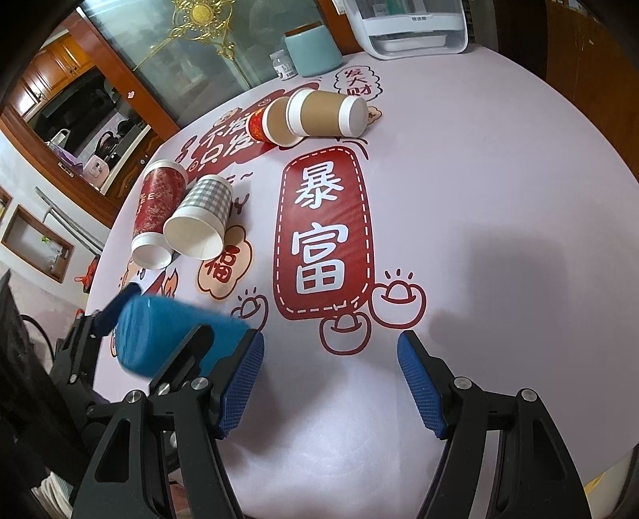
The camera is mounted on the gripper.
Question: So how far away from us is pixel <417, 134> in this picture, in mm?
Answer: 243

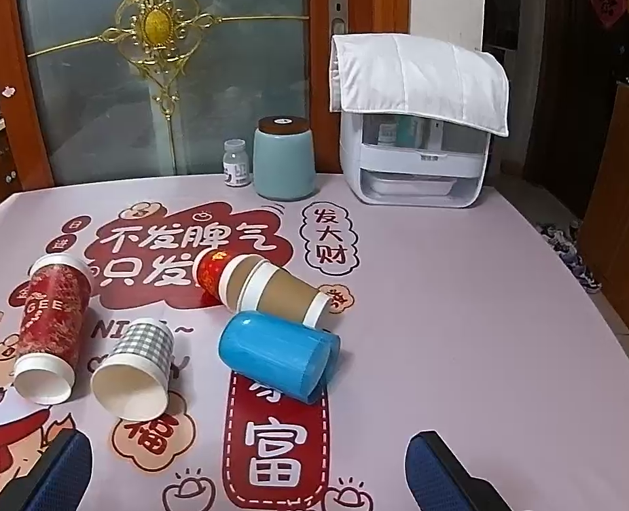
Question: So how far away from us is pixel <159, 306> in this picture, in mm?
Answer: 484

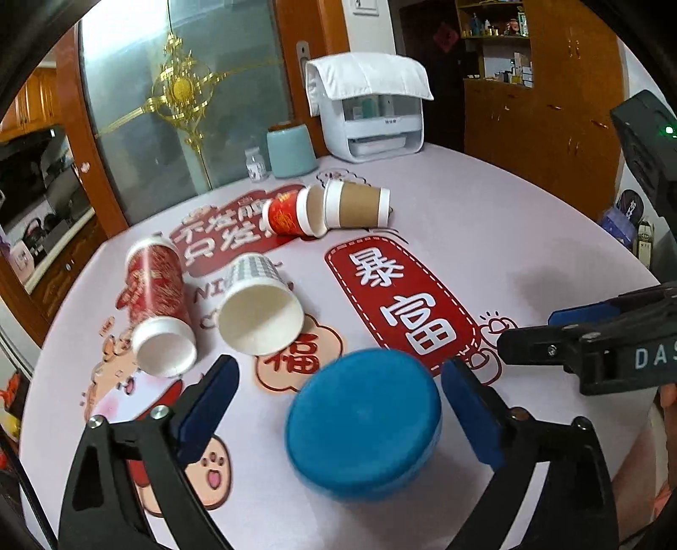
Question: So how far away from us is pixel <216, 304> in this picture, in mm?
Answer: 283

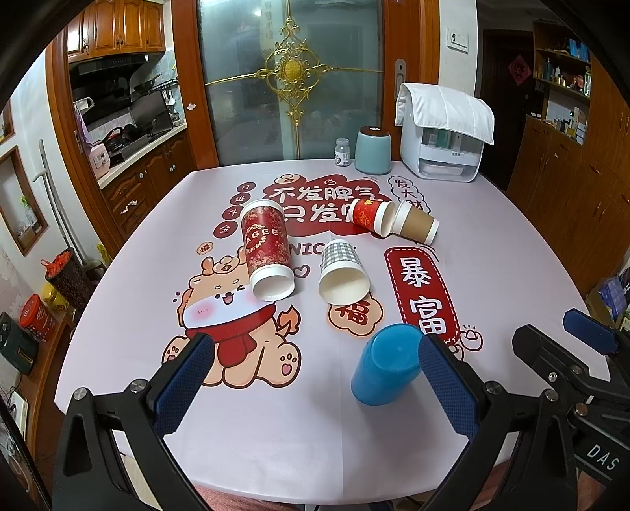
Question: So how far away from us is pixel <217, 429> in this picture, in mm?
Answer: 227

